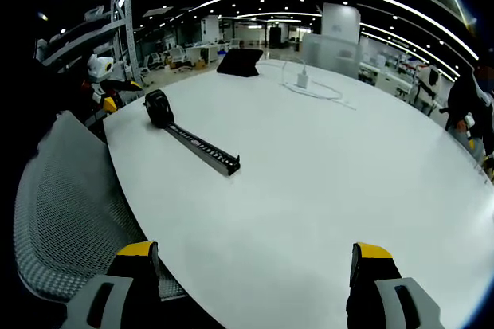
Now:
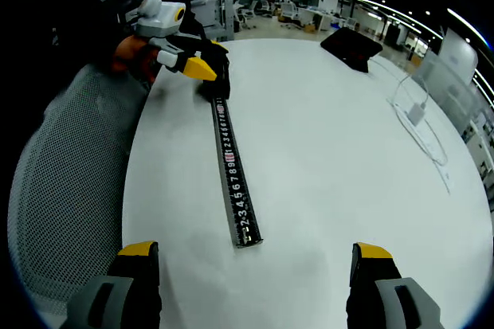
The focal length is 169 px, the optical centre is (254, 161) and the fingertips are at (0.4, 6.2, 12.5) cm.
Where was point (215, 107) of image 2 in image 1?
[169, 128]
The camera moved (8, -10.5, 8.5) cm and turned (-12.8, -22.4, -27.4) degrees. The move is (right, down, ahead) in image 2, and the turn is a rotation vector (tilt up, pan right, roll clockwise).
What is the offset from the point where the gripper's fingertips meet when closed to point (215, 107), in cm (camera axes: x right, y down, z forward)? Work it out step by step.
In image 1: (169, 128)
Lens distortion: too large to triangulate
Depth by eye ≈ 24.5 cm
Right of the camera ≈ -5.9 cm
Down from the camera ≈ -8.3 cm
Offset = (right, down, depth) − fingertips = (-5.9, -8.3, 24.5) − (0.4, 6.2, 12.5) = (-6.3, -14.5, 12.0) cm
Between the fingers? no
